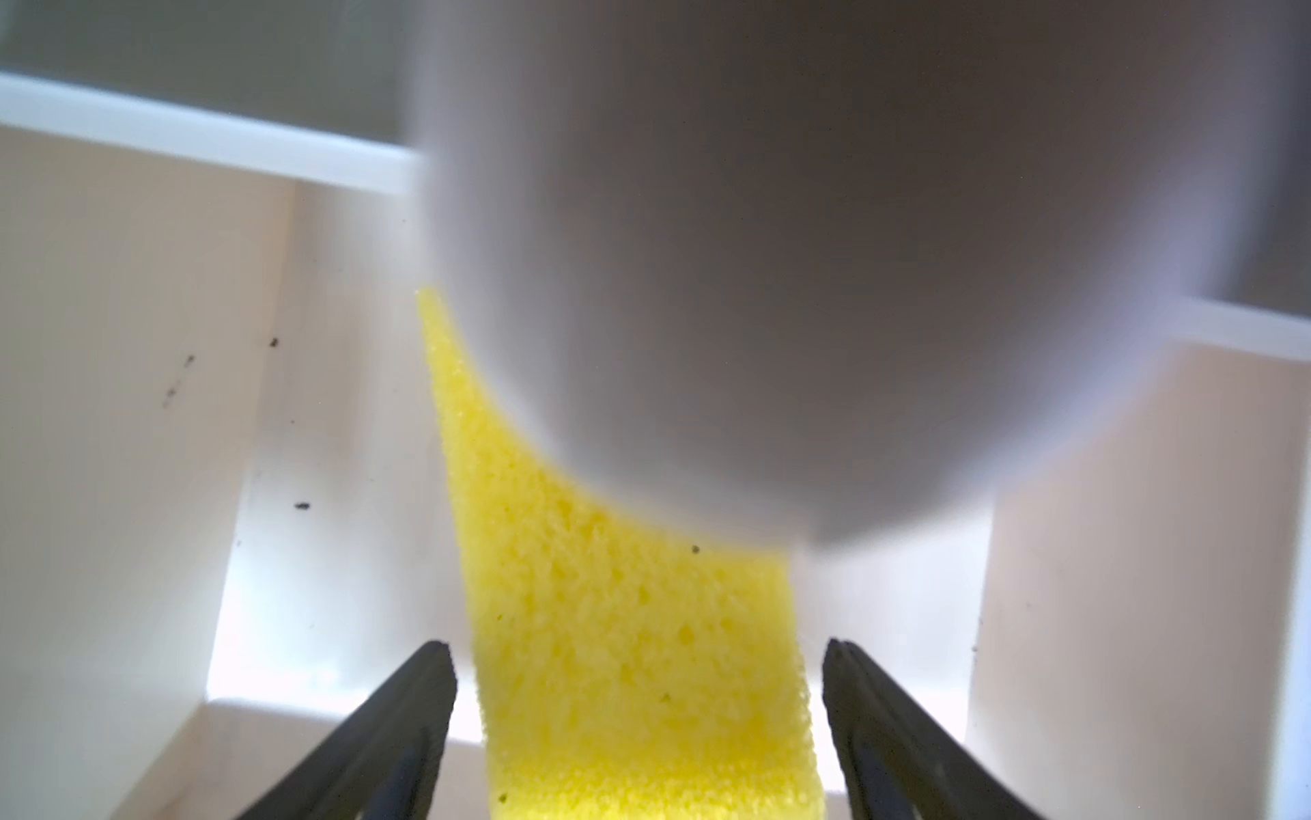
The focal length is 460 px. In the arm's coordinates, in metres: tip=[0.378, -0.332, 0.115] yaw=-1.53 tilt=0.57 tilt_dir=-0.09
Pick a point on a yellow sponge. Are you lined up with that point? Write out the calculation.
Yellow sponge: at (602, 603)
Where the gripper would land: (645, 663)
Offset right in the picture ≈ -0.008 m
Offset up in the picture ≈ 0.013 m
Picture right, in the arm's axes = (cos(yaw), sin(yaw)) = (cos(-1.53), sin(-1.53)) = (0.041, -0.999)
Picture up, in the arm's axes = (-sin(yaw), cos(yaw)) = (0.999, 0.041)
Move = offset right × picture right + offset up × picture up = -0.008 × (0.041, -0.999) + 0.013 × (0.999, 0.041) = (0.013, 0.009) m
Goal = tip + move = (0.378, -0.332) + (0.013, 0.009) = (0.391, -0.323) m
Distance to move = √(0.013² + 0.009²) = 0.016 m
Lined up (within 0.02 m)? 0.016 < 0.02, so yes
